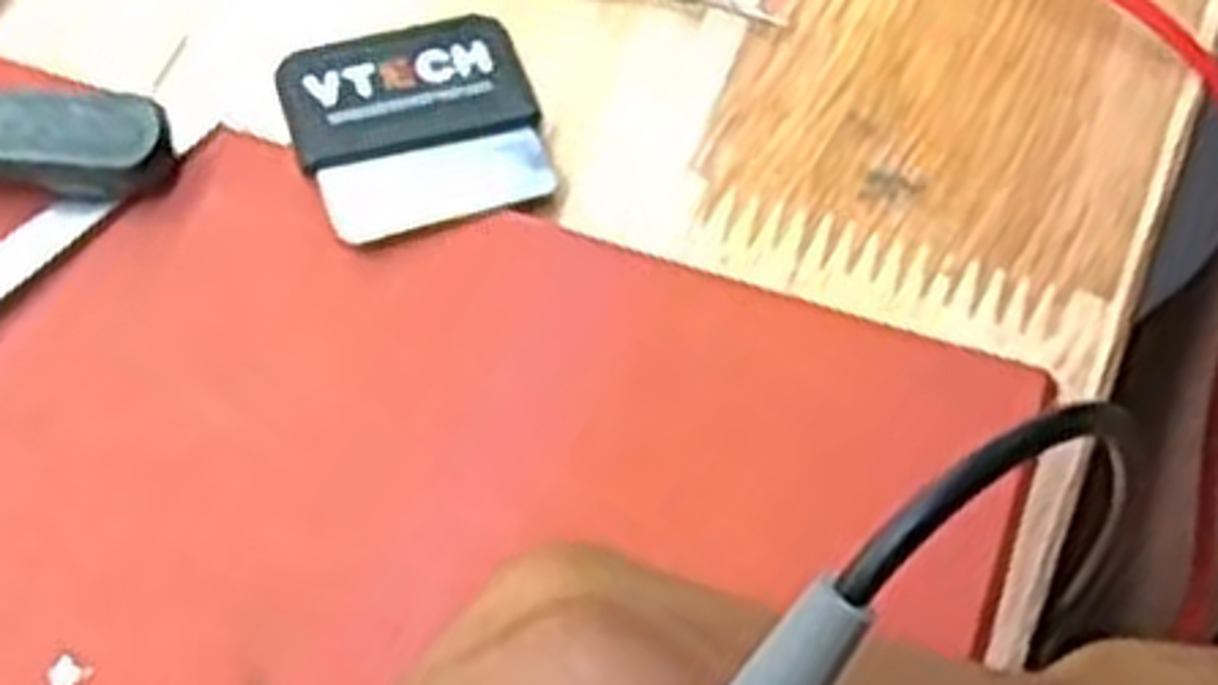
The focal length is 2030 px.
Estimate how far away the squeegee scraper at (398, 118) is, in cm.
32.7
